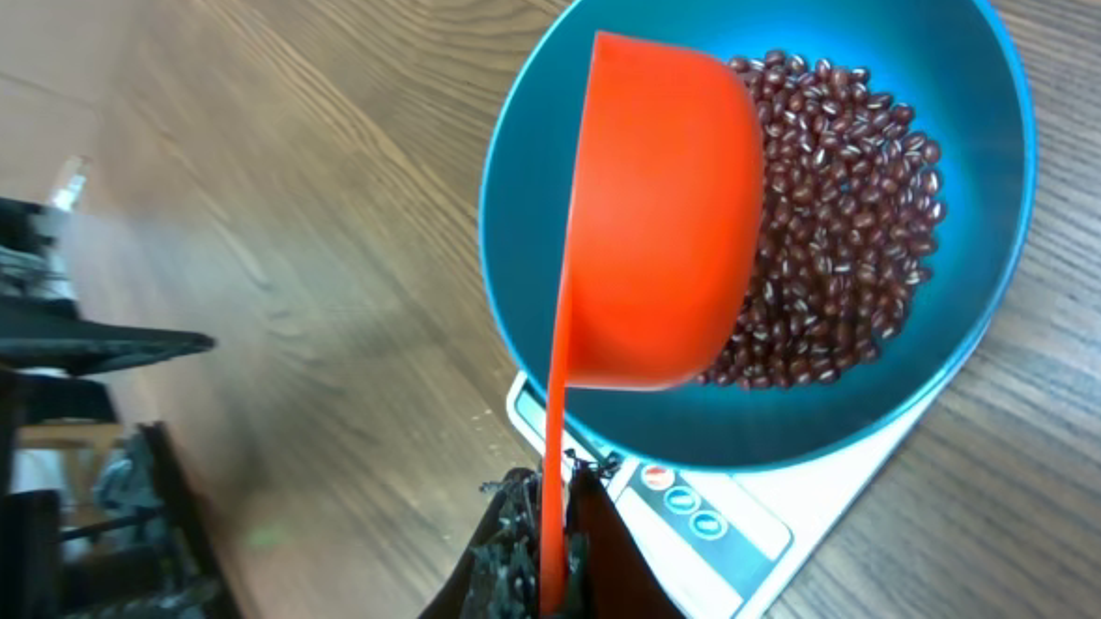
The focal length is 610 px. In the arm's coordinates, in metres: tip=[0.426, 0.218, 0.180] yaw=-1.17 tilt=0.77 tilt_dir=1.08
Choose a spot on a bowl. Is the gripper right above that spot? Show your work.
Bowl: at (885, 10)
Spot straight below the gripper: (741, 440)
Error right in the picture ≈ 0.045 m
Error up in the picture ≈ 0.125 m
Picture right, in the arm's axes = (cos(yaw), sin(yaw)) = (cos(-1.17), sin(-1.17)) = (0.390, -0.921)
Picture up, in the arm's axes = (-sin(yaw), cos(yaw)) = (0.921, 0.390)
Move = error right * picture right + error up * picture up = 0.045 * (0.390, -0.921) + 0.125 * (0.921, 0.390) = (0.133, 0.007) m
Target = tip + move = (0.426, 0.218) + (0.133, 0.007) = (0.559, 0.225) m
Length of the move = sqrt(0.133^2 + 0.007^2) = 0.133 m
Lined up (within 0.02 m)? 0.133 >= 0.02, so no
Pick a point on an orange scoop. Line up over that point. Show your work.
Orange scoop: at (666, 208)
Spot straight below the gripper: (741, 440)
Error right in the picture ≈ 0.014 m (measured in the arm's xy plane; from this camera angle, the point appears left of the landing spot)
Error up in the picture ≈ 0.048 m
Picture right, in the arm's axes = (cos(yaw), sin(yaw)) = (cos(-1.17), sin(-1.17)) = (0.390, -0.921)
Picture up, in the arm's axes = (-sin(yaw), cos(yaw)) = (0.921, 0.390)
Move = error right * picture right + error up * picture up = 0.014 * (0.390, -0.921) + 0.048 * (0.921, 0.390) = (0.050, 0.006) m
Target = tip + move = (0.426, 0.218) + (0.050, 0.006) = (0.476, 0.224) m
Length of the move = sqrt(0.050^2 + 0.006^2) = 0.050 m
Lined up already (within 0.02 m)? 0.050 >= 0.02, so no
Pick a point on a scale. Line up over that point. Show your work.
Scale: at (728, 528)
Spot straight below the gripper: (741, 440)
Error right in the picture ≈ -0.026 m
Error up in the picture ≈ -0.042 m
Picture right, in the arm's axes = (cos(yaw), sin(yaw)) = (cos(-1.17), sin(-1.17)) = (0.390, -0.921)
Picture up, in the arm's axes = (-sin(yaw), cos(yaw)) = (0.921, 0.390)
Move = error right * picture right + error up * picture up = -0.026 * (0.390, -0.921) + (-0.042) * (0.921, 0.390) = (-0.049, 0.008) m
Target = tip + move = (0.426, 0.218) + (-0.049, 0.008) = (0.377, 0.226) m
Length of the move = sqrt((-0.049)^2 + 0.008^2) = 0.050 m
Lined up already (within 0.02 m)? 0.050 >= 0.02, so no
